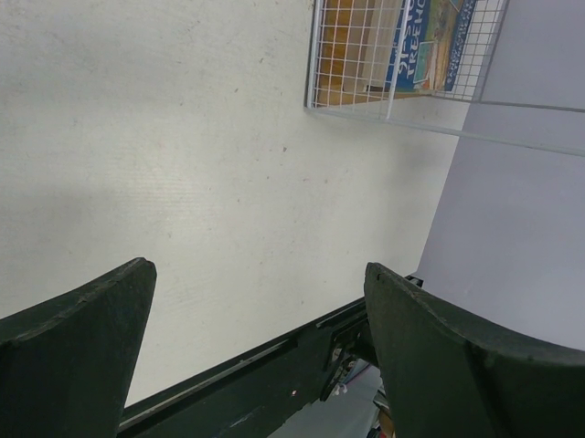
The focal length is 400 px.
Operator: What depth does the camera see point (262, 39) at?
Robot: 30.6 cm.
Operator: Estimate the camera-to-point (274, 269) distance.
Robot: 42.3 cm.
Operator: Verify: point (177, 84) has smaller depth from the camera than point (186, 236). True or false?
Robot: True.
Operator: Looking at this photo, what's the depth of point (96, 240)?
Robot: 24.4 cm.
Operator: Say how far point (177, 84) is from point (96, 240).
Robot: 11.4 cm.
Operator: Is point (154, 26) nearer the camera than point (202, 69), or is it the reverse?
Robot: Point (154, 26).
